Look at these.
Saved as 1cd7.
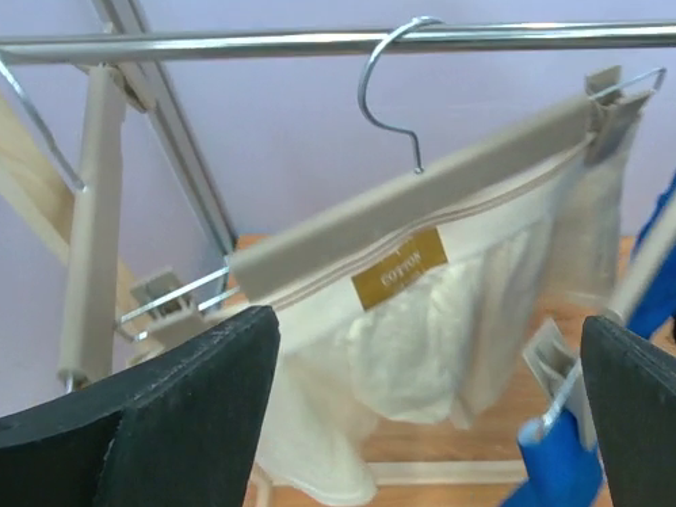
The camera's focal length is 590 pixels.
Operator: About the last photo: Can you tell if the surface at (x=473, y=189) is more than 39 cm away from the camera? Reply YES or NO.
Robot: NO
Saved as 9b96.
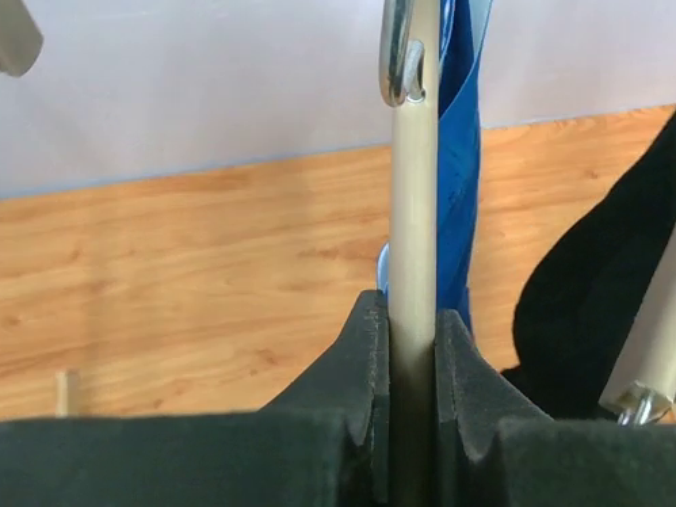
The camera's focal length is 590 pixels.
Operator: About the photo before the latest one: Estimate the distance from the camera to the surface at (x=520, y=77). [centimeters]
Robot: 61.5
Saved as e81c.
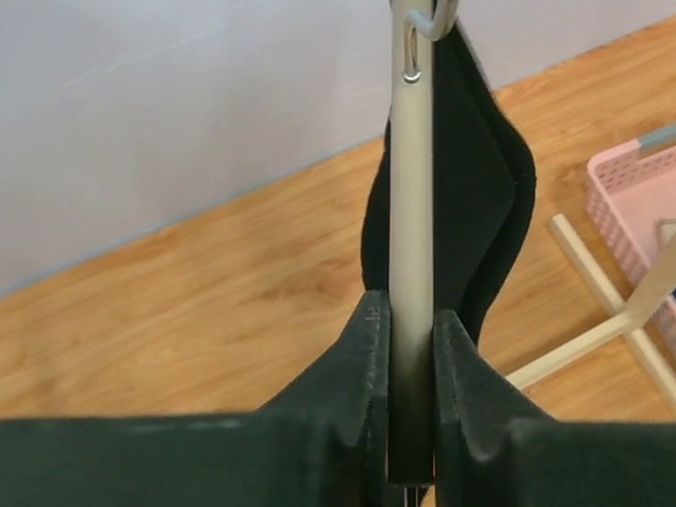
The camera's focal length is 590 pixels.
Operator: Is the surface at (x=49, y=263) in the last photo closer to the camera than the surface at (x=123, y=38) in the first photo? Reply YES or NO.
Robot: NO
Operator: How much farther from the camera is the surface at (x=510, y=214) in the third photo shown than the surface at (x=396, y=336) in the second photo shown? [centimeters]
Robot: 7.3
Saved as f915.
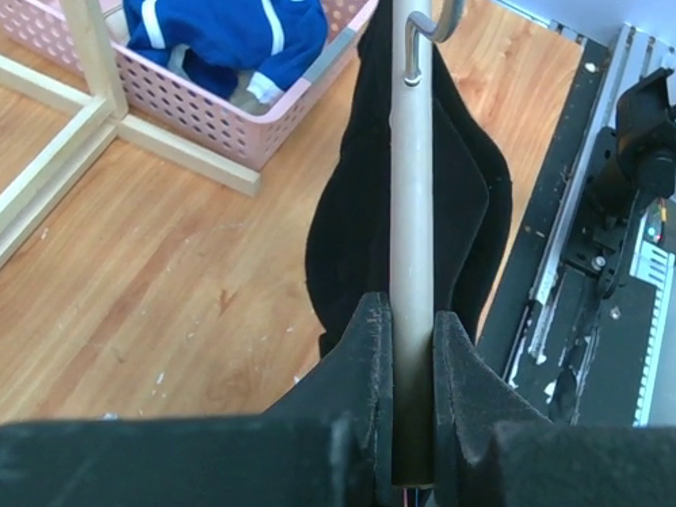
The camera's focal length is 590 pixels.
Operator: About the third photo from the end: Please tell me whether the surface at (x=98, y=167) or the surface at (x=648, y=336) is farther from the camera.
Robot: surface at (x=98, y=167)
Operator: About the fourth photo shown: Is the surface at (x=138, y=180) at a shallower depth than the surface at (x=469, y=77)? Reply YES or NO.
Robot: YES
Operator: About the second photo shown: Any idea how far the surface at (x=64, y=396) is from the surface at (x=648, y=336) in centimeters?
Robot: 57.7
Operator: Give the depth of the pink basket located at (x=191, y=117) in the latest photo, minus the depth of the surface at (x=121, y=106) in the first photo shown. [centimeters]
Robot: 16.3
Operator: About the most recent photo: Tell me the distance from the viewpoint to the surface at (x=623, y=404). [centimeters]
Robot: 47.9
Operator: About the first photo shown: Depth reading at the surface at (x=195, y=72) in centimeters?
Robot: 67.2
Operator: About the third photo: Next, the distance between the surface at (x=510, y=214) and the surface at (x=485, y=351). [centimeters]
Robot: 42.4
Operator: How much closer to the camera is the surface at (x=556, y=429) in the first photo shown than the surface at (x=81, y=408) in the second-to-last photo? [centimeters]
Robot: 44.3
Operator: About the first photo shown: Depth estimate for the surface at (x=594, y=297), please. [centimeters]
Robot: 42.7
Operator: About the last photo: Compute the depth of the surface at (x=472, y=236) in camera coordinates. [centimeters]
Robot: 18.7
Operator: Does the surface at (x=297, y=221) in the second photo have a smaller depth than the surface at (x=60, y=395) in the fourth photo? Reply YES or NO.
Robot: NO
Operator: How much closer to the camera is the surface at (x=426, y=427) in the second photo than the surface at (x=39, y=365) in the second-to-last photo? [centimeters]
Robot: 57.0
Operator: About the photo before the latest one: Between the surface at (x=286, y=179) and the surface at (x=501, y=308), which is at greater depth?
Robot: surface at (x=286, y=179)
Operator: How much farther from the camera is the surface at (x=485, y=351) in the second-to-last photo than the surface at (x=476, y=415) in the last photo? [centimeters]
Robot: 50.8
